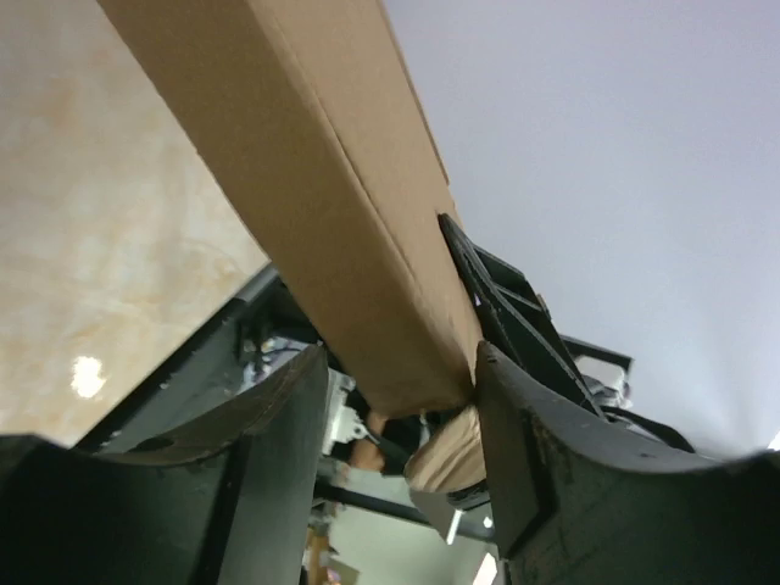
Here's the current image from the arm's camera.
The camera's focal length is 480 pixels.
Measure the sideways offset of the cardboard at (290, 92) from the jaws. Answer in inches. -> 0.8 to the left
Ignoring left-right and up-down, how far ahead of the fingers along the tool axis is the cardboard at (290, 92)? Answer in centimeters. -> 0.7
